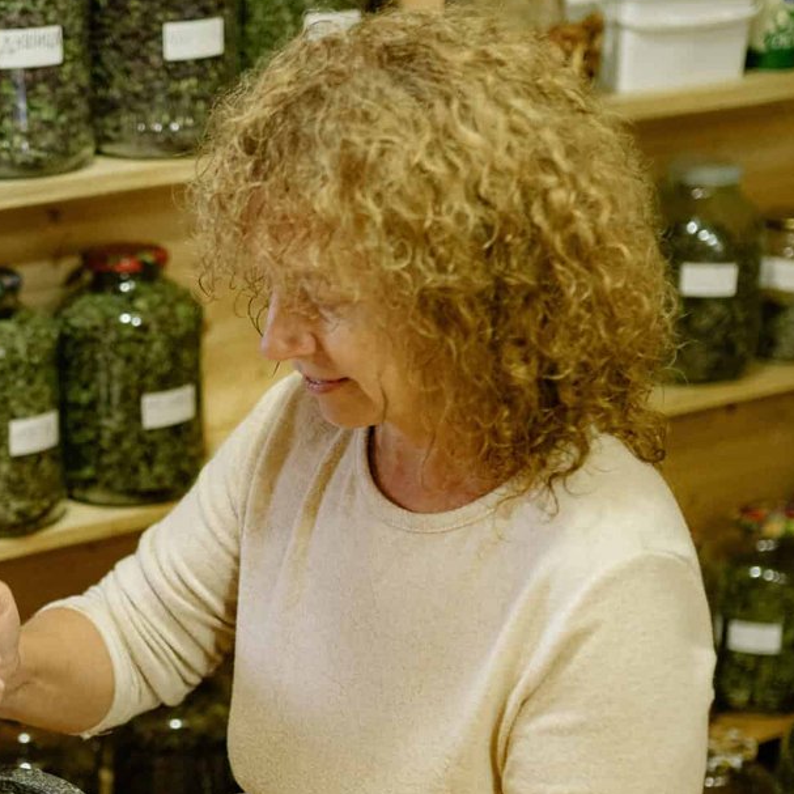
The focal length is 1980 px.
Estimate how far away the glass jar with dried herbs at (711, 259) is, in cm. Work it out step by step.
Edge pixels: (707, 160), (718, 382)
Real size ~ 30.1 cm
Size in pixels = sqrt((718 - 707)**2 + (382 - 160)**2) = 222 px
Distance from the camera = focal length * real size / size in pixels = 1980 * 30.1 / 222 = 268.5 cm
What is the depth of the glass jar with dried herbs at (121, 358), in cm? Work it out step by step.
Edge pixels: (128, 243), (131, 506)
Real size ~ 30.1 cm
Size in pixels = sqrt((131 - 128)**2 + (506 - 243)**2) = 263 px
Distance from the camera = focal length * real size / size in pixels = 1980 * 30.1 / 263 = 226.6 cm
